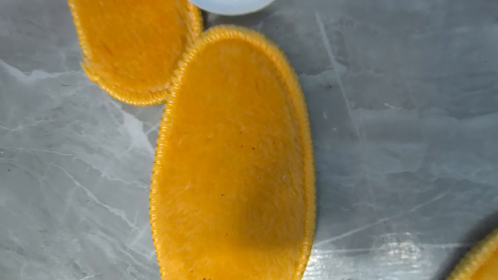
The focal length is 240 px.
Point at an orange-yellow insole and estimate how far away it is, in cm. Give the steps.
Pixel: (232, 209)
Edge pixels: (150, 202), (314, 202)
Span in the image = 314 − 150 = 164 px
True span ≈ 8.2 cm
Distance from the camera = focal length × true span / span in the image = 240 × 8.2 / 164 = 12.0 cm
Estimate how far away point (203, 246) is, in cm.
12.1
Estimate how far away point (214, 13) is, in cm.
10.5
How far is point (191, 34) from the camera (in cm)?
10.7
